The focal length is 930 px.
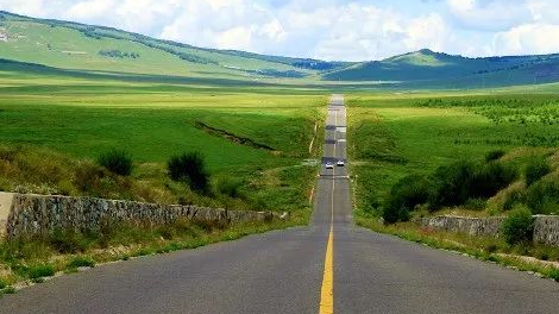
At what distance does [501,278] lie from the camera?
20.5 meters

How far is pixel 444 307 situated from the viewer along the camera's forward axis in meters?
14.9

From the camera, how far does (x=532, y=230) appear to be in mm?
31127

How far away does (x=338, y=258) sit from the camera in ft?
84.3

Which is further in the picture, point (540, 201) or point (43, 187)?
point (540, 201)

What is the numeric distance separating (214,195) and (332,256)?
49467 millimetres

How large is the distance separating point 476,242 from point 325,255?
38.7 feet

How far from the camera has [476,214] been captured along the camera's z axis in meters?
55.4

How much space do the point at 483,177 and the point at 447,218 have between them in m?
16.3

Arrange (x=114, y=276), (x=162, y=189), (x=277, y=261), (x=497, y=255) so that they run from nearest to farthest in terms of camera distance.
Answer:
(x=114, y=276)
(x=277, y=261)
(x=497, y=255)
(x=162, y=189)

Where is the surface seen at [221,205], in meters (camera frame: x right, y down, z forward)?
(-4.04, 3.38, 65.40)

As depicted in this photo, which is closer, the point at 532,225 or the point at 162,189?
the point at 532,225

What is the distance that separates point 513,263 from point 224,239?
1568 centimetres

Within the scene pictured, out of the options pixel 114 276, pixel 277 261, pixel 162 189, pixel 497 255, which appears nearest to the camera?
pixel 114 276

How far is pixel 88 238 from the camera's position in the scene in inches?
998

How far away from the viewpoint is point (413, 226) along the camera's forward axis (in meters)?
70.3

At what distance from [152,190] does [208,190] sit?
38.3 m

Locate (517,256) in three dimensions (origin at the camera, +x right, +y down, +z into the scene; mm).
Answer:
(7526, 3140, 28991)

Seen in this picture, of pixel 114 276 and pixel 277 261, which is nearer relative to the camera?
pixel 114 276

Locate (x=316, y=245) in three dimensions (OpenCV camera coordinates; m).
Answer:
(1.39, 3.28, 34.37)

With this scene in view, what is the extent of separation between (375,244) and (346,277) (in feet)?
57.4

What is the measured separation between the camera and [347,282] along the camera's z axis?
18.4 metres

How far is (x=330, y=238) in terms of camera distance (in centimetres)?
4297
